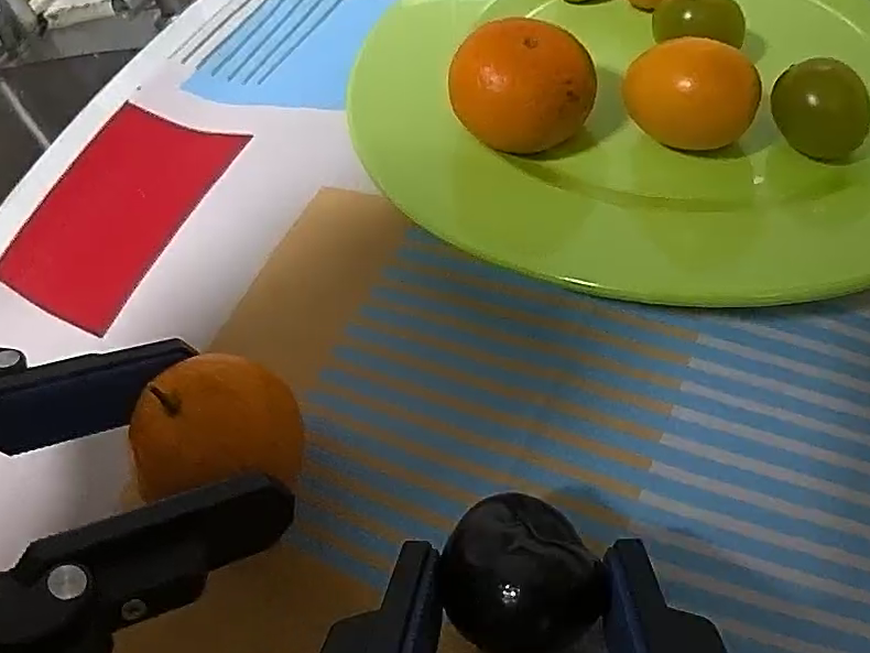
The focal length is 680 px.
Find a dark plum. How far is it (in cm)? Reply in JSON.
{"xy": [522, 589], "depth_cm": 10.5}
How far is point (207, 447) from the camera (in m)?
0.12
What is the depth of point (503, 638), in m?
0.11
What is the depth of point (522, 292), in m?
0.17
